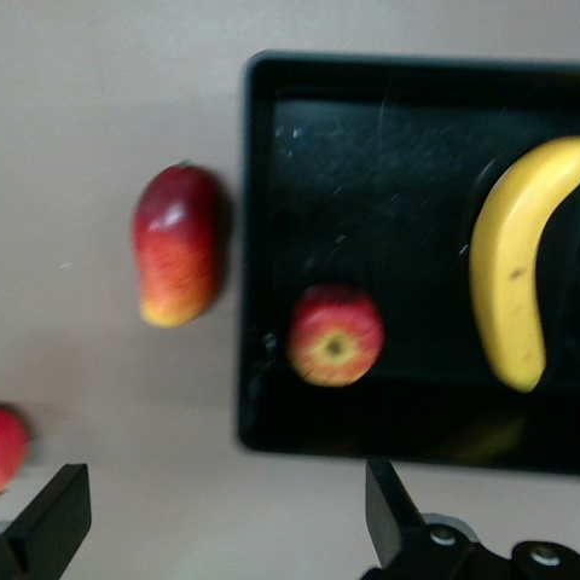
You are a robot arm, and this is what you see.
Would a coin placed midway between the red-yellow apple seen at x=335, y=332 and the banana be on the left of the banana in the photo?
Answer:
yes
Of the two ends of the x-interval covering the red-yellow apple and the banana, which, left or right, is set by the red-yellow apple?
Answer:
left
